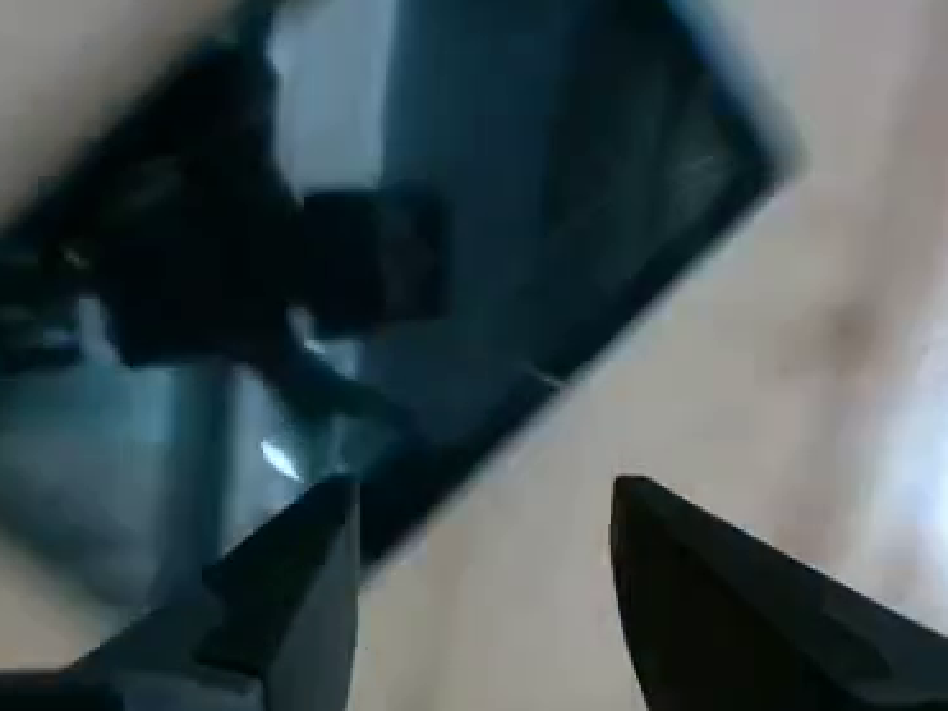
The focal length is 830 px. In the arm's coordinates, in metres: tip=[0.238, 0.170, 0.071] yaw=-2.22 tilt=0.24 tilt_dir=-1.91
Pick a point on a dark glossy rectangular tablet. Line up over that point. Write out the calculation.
Dark glossy rectangular tablet: at (351, 244)
Where the gripper would land: (389, 351)
Error right in the image: about -0.007 m
Error up in the image: about 0.025 m
Image right, in the arm's axes = (cos(yaw), sin(yaw)) = (cos(-2.22), sin(-2.22)) = (-0.605, -0.797)
Image up, in the arm's axes = (-sin(yaw), cos(yaw)) = (0.797, -0.605)
Move = error right * image right + error up * image up = -0.007 * (-0.605, -0.797) + 0.025 * (0.797, -0.605) = (0.024, -0.010) m
Target = tip + move = (0.238, 0.170) + (0.024, -0.010) = (0.262, 0.160) m
Length of the move = sqrt(0.024^2 + (-0.010)^2) = 0.026 m
Lined up to begin with (within 0.02 m)? 0.026 >= 0.02, so no
